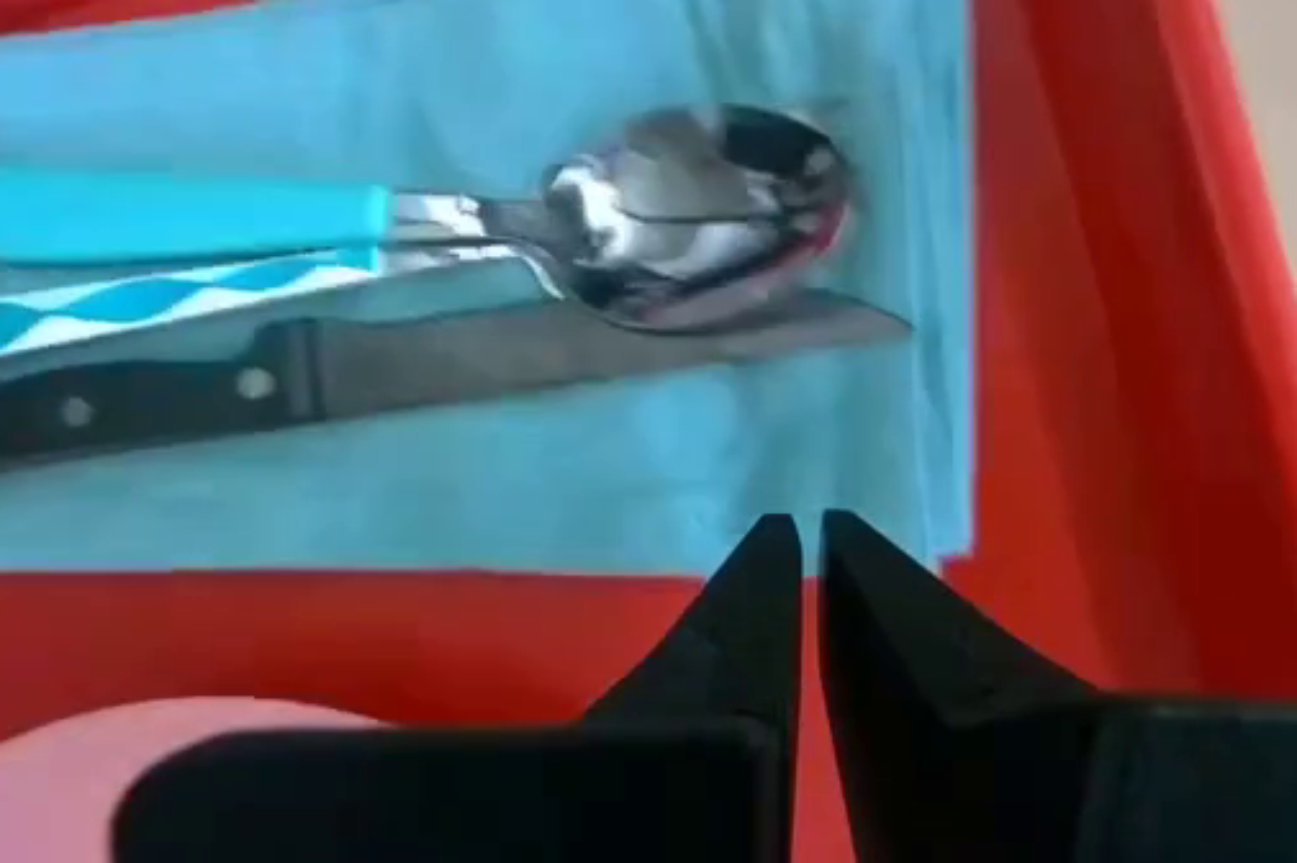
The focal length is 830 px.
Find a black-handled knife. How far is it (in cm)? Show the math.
Position in the image: (401, 373)
Endpoints: (385, 323), (397, 407)
Span in pixels = √((397 − 385)² + (407 − 323)²) = 85 px
True span ≈ 1.7 cm
Distance from the camera = focal length × true span ÷ span in pixels = 830 × 1.7 ÷ 85 = 16.6 cm
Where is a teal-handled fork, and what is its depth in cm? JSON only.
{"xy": [145, 214], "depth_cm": 16.5}
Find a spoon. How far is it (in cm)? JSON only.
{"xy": [707, 193], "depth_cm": 15.0}
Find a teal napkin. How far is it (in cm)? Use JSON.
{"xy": [530, 455], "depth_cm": 15.9}
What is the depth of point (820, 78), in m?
0.15
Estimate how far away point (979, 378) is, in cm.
15.1
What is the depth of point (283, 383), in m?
0.16
